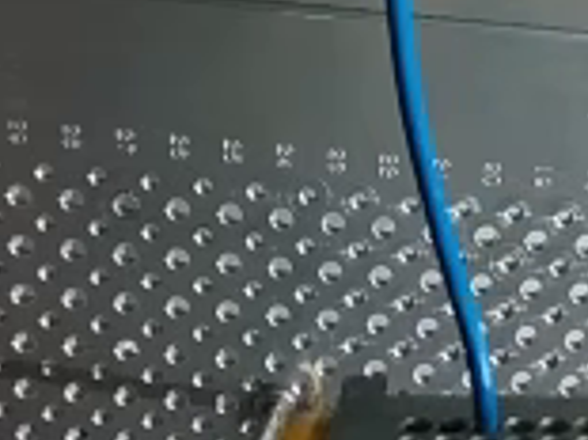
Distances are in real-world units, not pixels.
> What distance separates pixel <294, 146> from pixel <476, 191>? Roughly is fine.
3 inches
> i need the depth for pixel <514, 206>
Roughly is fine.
17 inches
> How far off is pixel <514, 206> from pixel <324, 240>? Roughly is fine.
3 inches
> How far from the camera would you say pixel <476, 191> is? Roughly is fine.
17 inches
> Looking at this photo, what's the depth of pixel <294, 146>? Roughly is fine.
18 inches
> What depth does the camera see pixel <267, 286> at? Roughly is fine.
18 inches
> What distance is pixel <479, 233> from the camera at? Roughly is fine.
17 inches
